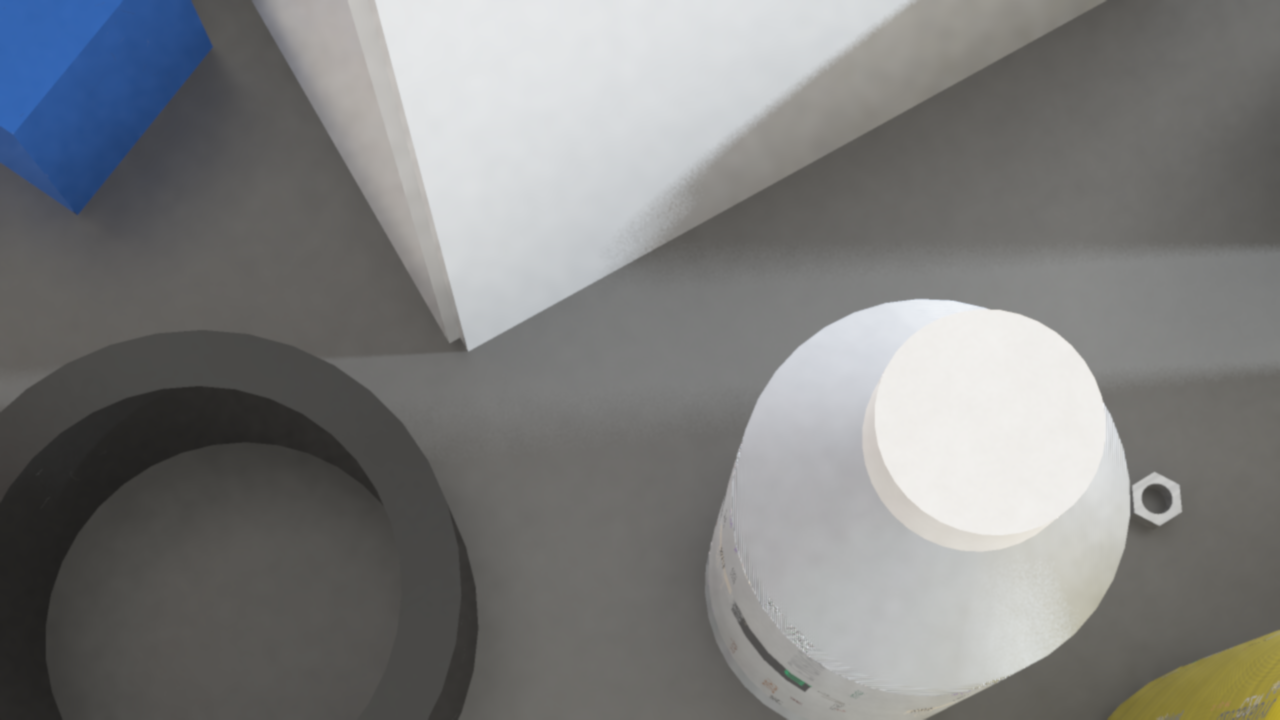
In the depth comparison of the bottle at (915,513) and the nut at (1169,496), the closer one is the bottle.
From the camera's viewpoint, the farther of point (736,110) and point (900,662) is point (736,110).
The distance from the camera to point (1166,516) is 39.9 cm.
From the look of it, point (899,85) is 40.6 cm from the camera.
Seen from the camera, point (1017,639) lies at a depth of 28.6 cm.
The nearer to the camera, of point (347,98) and point (516,55), is point (516,55).
Measured point to point, the bottle at (915,513) and the nut at (1169,496) are 16.3 cm apart.
